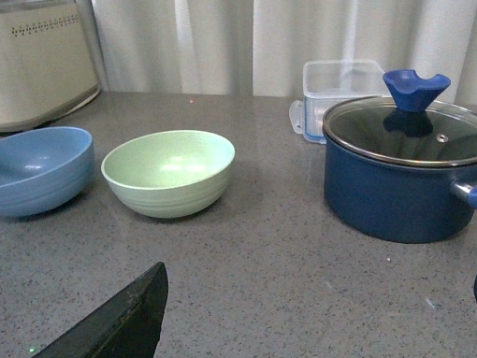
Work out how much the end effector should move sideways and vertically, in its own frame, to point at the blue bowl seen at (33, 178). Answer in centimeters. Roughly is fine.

To line the gripper up with the blue bowl seen at (33, 178) in its own frame, it should move 24 cm to the left and 9 cm down.

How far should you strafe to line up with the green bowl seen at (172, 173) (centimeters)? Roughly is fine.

14 cm to the left to line up with the green bowl seen at (172, 173).

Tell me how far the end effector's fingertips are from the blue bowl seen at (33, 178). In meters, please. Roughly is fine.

I estimate 0.34 m.

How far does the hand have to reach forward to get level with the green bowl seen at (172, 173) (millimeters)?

Approx. 315 mm.

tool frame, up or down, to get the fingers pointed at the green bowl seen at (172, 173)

To aim directly at the green bowl seen at (172, 173), the end effector must shift, in its own frame, down.

